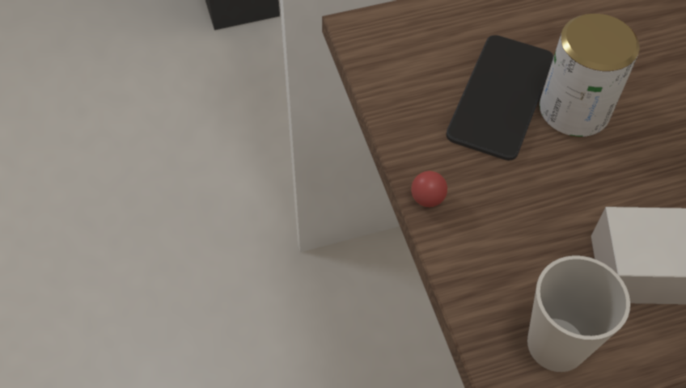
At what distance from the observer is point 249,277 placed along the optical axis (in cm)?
171.1

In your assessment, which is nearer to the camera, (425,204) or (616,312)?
(616,312)

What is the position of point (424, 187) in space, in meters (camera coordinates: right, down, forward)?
(0.077, -0.007, 0.805)

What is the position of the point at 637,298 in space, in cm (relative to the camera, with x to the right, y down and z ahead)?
(26.6, 9.5, 76.6)

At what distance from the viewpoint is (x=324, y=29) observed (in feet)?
3.20

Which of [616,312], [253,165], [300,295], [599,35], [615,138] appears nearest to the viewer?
[616,312]

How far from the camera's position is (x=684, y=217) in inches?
30.02

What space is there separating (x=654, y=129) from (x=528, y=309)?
0.26m

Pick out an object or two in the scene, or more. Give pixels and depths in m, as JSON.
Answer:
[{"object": "phone", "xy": [500, 98], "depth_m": 0.896}, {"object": "cup", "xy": [577, 309], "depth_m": 0.741}]

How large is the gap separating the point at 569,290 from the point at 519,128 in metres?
0.21

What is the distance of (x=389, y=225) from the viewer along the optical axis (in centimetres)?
176.5

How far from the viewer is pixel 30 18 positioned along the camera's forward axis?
2101mm

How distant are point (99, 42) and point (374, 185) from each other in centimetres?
86.2

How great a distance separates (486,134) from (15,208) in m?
1.25

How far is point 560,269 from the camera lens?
69.9cm

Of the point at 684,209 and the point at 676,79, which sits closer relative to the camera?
the point at 684,209

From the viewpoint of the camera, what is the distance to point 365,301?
1.68 m

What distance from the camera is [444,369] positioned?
5.272 feet
